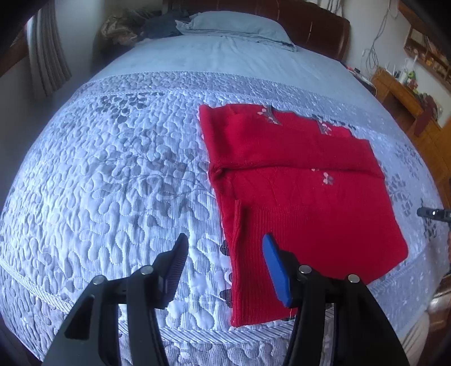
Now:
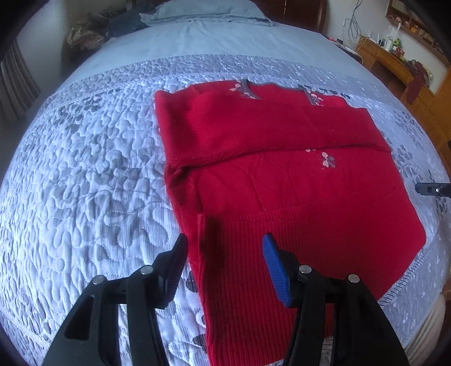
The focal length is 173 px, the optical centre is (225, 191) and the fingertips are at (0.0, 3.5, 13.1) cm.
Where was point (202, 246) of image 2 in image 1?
[236, 222]
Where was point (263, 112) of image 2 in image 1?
[283, 136]
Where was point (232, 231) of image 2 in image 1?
[256, 216]
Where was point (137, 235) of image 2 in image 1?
[185, 211]
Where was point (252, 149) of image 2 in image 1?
[272, 163]
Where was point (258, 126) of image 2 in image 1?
[278, 146]
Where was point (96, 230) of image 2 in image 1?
[148, 203]
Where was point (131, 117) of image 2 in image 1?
[177, 122]
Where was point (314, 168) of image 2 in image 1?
[316, 183]
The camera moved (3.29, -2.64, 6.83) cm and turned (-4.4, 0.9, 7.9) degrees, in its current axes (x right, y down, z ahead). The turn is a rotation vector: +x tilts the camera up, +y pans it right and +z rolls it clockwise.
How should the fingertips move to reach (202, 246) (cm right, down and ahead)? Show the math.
Match in image 1: (236, 222)
Lens distortion: small
Without the rotation = (236, 222) rotated by (4.4, -0.9, -7.9) degrees = (236, 207)
Shift in y = 207 - 246 = -39 px
Pixels from centre = 207 - 191 = 16 px
Depth = (focal length * move down - pixels from centre * move ahead) / shift = (173 * (-2.64) - 16 * 6.83) / (-39) = (-456.72 - 109.28) / (-39) = -566 / (-39) = 14.5 cm
Right of the camera ≈ -2.0 cm
Down from the camera ≈ 4.8 cm
Offset = (right, down, depth) - fingertips = (-2.0, 4.8, 14.5) - (0.0, 3.5, 13.1) = (-2.0, 1.3, 1.4) cm
Would the fingertips close on that exact spot? maybe
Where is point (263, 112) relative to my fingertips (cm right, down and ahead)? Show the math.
Match in image 1: (283, 136)
Lens distortion: small
Without the rotation = (283, 136) rotated by (4.4, -0.9, -7.9) degrees = (272, 114)
Shift in x = 272 - 263 = 9 px, too small to triangulate
Estimated depth ≈ 24.0 cm
Right of the camera ≈ 5.9 cm
Down from the camera ≈ -12.0 cm
Offset = (right, down, depth) - fingertips = (5.9, -12.0, 24.0) - (0.0, 3.5, 13.1) = (5.9, -15.5, 10.9) cm
Would the fingertips close on that exact spot? no
